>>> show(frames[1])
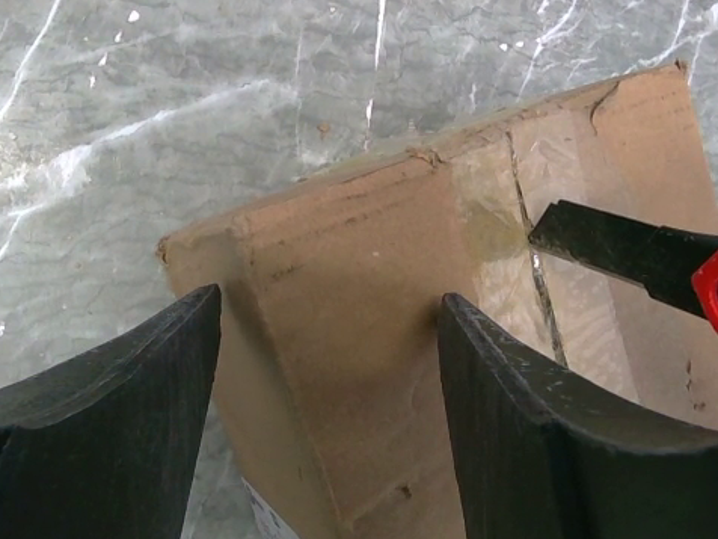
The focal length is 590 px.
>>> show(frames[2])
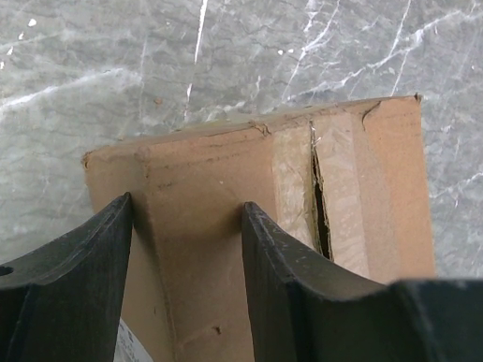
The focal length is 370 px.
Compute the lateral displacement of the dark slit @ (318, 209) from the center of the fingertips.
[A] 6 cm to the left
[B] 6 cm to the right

[B]

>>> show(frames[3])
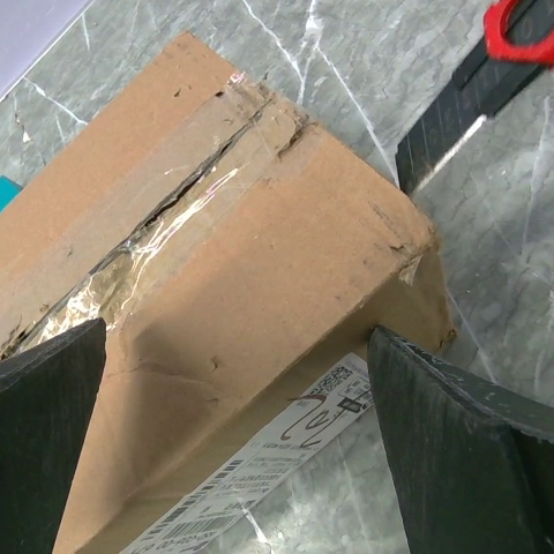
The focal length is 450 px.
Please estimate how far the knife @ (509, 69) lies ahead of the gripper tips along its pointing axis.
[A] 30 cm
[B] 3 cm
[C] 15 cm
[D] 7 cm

[B]

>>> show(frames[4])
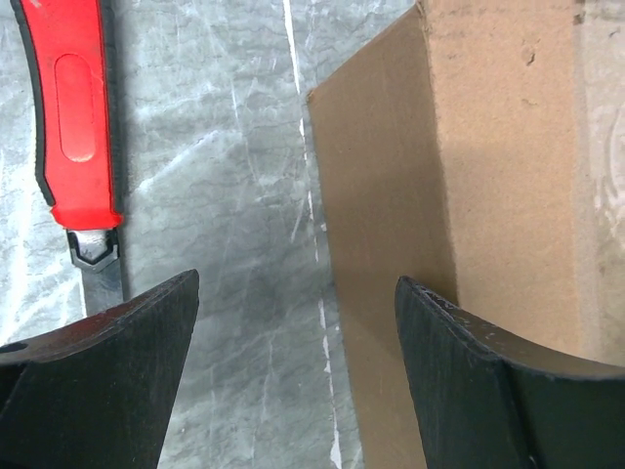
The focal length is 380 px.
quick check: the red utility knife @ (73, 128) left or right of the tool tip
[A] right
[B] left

[B]

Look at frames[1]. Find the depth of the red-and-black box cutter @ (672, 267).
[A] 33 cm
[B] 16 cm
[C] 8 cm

[B]

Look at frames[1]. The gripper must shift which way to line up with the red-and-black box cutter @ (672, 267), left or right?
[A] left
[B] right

[B]

